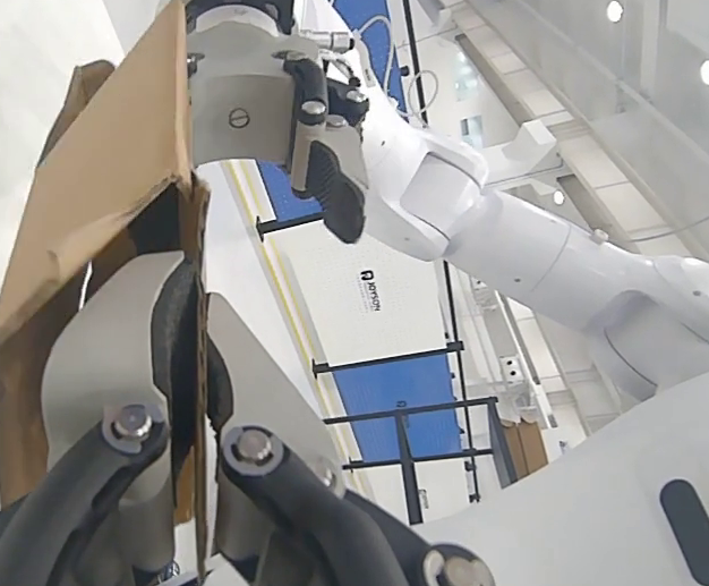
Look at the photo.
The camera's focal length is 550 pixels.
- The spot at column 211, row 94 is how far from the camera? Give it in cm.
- 21.0 cm.
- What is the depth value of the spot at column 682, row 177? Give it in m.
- 5.235 m.
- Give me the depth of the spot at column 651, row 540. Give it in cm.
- 40.1 cm.
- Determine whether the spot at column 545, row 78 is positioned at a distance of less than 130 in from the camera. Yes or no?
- No.
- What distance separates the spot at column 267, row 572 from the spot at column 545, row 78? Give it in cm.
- 694.3 cm.
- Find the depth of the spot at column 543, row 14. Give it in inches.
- 246.3 in.
